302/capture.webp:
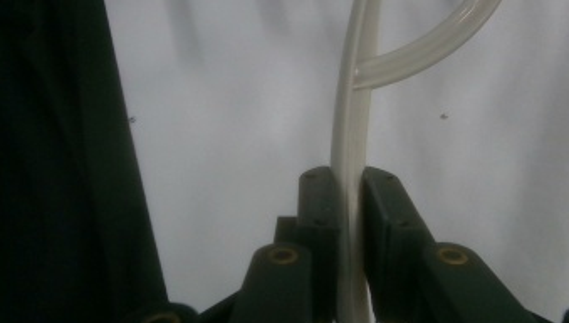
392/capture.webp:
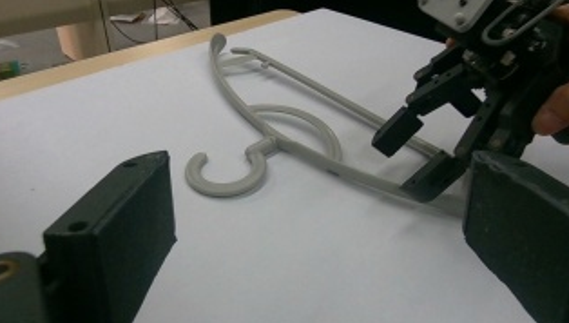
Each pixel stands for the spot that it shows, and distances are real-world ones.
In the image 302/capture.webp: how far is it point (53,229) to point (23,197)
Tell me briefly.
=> ~2.8 cm
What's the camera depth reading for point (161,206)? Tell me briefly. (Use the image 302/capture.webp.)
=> It's 16.6 cm away.
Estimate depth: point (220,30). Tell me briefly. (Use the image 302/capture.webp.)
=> Maybe 18.0 cm.
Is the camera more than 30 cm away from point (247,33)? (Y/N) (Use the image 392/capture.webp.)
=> Y
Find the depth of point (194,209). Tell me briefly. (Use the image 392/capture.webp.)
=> That's 28.7 cm.
